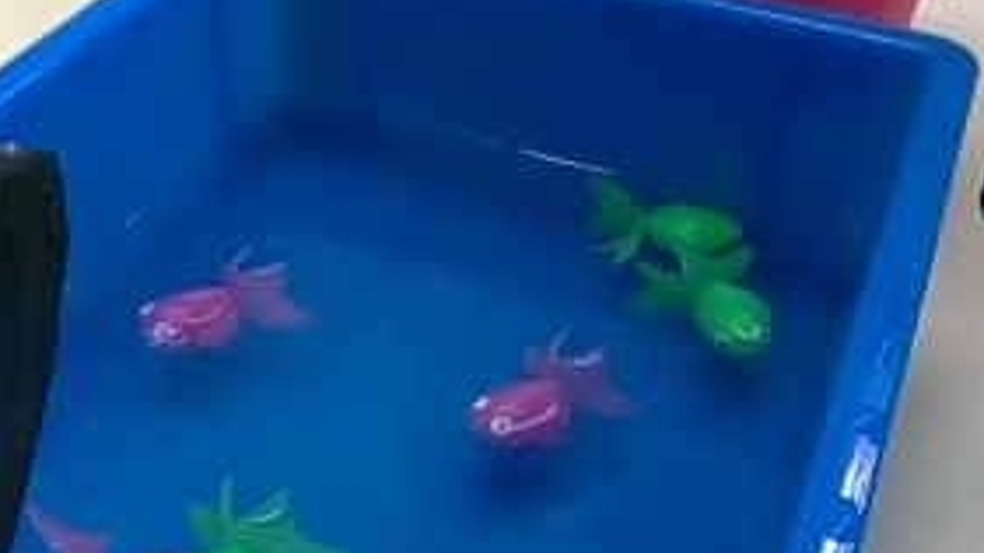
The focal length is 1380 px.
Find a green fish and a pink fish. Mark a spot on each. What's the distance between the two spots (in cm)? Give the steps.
Green fish: pixel (733, 313), depth ~ 31.8 cm
Pink fish: pixel (523, 418), depth ~ 29.9 cm
Offset across the image ~ 5.5 cm
Depth offset = 31.8 - 29.9 = 1.9 cm
Straight-line distance = sqrt(offset across the image**2 + depth offset**2) = sqrt(5.5**2 + 1.9**2) = 5.8 cm
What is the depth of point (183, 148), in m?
0.35
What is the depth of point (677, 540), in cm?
27.8
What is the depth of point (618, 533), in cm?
28.0
